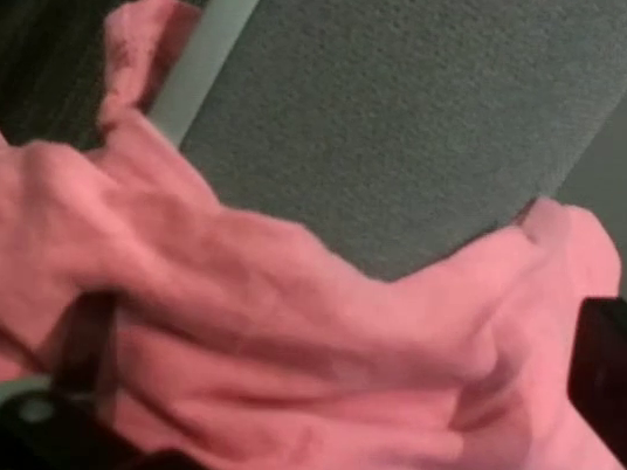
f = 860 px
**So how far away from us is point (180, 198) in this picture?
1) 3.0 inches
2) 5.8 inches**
2

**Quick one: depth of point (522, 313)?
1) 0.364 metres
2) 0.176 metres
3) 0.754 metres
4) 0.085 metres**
2

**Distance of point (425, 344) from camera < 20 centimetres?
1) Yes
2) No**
1

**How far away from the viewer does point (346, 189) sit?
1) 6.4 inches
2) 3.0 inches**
1

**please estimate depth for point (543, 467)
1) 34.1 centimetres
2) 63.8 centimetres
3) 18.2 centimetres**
3

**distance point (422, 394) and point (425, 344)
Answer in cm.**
1.1 centimetres

